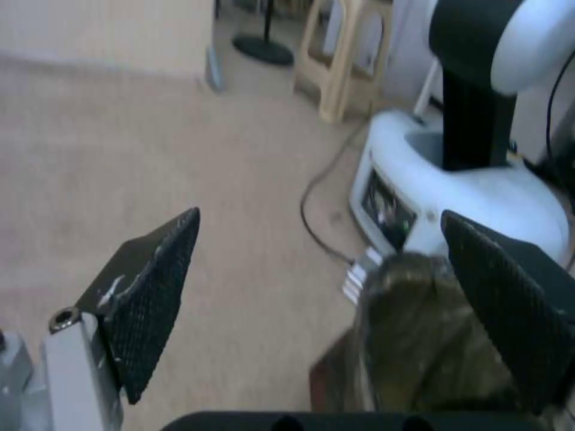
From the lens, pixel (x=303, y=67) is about 1406 millimeters away.
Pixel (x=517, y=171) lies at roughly 737 millimeters from the camera.
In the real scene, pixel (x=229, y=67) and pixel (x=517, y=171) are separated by 1251 millimeters, point to point.
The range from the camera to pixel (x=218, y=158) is 891 millimeters.
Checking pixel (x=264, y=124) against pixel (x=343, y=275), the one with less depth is pixel (x=343, y=275).
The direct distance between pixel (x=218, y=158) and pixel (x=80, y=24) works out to 633 millimeters.
